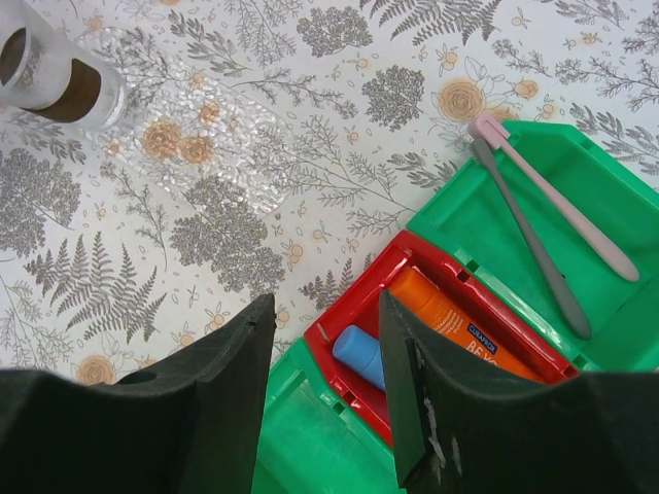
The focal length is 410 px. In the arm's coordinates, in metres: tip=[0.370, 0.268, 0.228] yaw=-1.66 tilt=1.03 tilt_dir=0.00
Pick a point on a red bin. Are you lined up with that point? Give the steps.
Red bin: at (340, 309)
Where the gripper would land if it went straight down: (359, 308)
Gap right in the image: about -0.015 m
Gap up in the image: about 0.000 m
Image right, in the arm's axes = (cos(yaw), sin(yaw)) = (cos(-1.66), sin(-1.66)) = (-0.089, -0.996)
Image up, in the arm's axes = (-sin(yaw), cos(yaw)) = (0.996, -0.089)
Move = gap right * image right + gap up * image up = -0.015 * (-0.089, -0.996) + 0.000 * (0.996, -0.089) = (0.001, 0.015) m
Goal = tip + move = (0.370, 0.268) + (0.001, 0.015) = (0.371, 0.283) m
Length of the move = sqrt(0.001^2 + 0.015^2) = 0.015 m
Lined up (within 0.02 m)? 0.015 < 0.02, so yes
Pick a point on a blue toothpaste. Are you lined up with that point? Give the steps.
Blue toothpaste: at (360, 355)
Where the gripper would land if it went straight down: (359, 308)
Gap right in the image: about 0.002 m
Gap up in the image: about -0.033 m
Image right, in the arm's axes = (cos(yaw), sin(yaw)) = (cos(-1.66), sin(-1.66)) = (-0.089, -0.996)
Image up, in the arm's axes = (-sin(yaw), cos(yaw)) = (0.996, -0.089)
Move = gap right * image right + gap up * image up = 0.002 * (-0.089, -0.996) + (-0.033) * (0.996, -0.089) = (-0.033, 0.001) m
Goal = tip + move = (0.370, 0.268) + (-0.033, 0.001) = (0.337, 0.269) m
Length of the move = sqrt((-0.033)^2 + 0.001^2) = 0.033 m
Lined up (within 0.02 m)? 0.033 >= 0.02, so no
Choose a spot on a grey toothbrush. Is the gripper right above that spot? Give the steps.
Grey toothbrush: at (528, 236)
Where the gripper would land if it went straight down: (359, 308)
Gap right in the image: about 0.131 m
Gap up in the image: about 0.056 m
Image right, in the arm's axes = (cos(yaw), sin(yaw)) = (cos(-1.66), sin(-1.66)) = (-0.089, -0.996)
Image up, in the arm's axes = (-sin(yaw), cos(yaw)) = (0.996, -0.089)
Move = gap right * image right + gap up * image up = 0.131 * (-0.089, -0.996) + 0.056 * (0.996, -0.089) = (0.044, -0.135) m
Goal = tip + move = (0.370, 0.268) + (0.044, -0.135) = (0.414, 0.133) m
Length of the move = sqrt(0.044^2 + (-0.135)^2) = 0.142 m
Lined up (within 0.02 m)? 0.142 >= 0.02, so no
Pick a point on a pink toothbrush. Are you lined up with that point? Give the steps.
Pink toothbrush: at (575, 215)
Where the gripper would land if it went straight down: (359, 308)
Gap right in the image: about 0.165 m
Gap up in the image: about 0.071 m
Image right, in the arm's axes = (cos(yaw), sin(yaw)) = (cos(-1.66), sin(-1.66)) = (-0.089, -0.996)
Image up, in the arm's axes = (-sin(yaw), cos(yaw)) = (0.996, -0.089)
Move = gap right * image right + gap up * image up = 0.165 * (-0.089, -0.996) + 0.071 * (0.996, -0.089) = (0.056, -0.171) m
Goal = tip + move = (0.370, 0.268) + (0.056, -0.171) = (0.426, 0.097) m
Length of the move = sqrt(0.056^2 + (-0.171)^2) = 0.180 m
Lined up (within 0.02 m)? 0.180 >= 0.02, so no
